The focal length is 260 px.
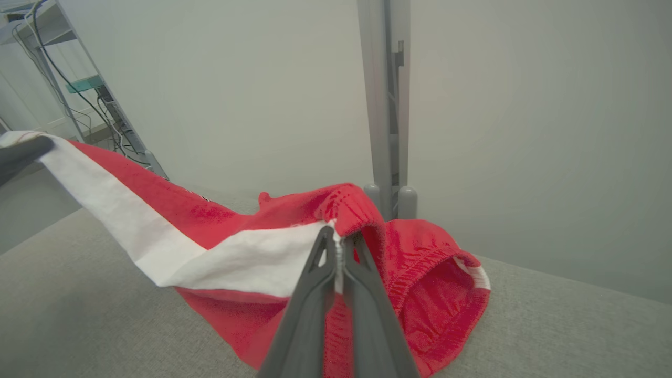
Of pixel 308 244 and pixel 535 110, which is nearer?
pixel 308 244

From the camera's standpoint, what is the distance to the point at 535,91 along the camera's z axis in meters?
0.310

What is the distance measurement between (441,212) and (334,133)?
25.6 cm

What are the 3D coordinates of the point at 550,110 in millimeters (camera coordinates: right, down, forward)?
(268, -96, 311)

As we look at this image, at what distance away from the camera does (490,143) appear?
374mm

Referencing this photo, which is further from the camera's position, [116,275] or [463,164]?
[463,164]

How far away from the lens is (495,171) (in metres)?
0.392

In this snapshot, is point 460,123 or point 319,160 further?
point 319,160

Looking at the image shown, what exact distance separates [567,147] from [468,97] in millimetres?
140

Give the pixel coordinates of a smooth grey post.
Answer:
(386, 105)

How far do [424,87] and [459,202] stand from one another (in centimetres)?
21.2

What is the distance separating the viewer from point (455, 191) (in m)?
0.451

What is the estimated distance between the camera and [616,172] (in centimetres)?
30.6

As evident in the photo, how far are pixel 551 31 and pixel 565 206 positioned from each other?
23.9cm

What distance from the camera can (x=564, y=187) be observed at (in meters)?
0.349

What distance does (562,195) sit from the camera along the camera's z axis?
1.170 ft

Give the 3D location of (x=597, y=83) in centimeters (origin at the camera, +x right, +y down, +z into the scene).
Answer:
(29.4, -11.6, 27.3)

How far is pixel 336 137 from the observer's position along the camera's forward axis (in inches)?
19.87
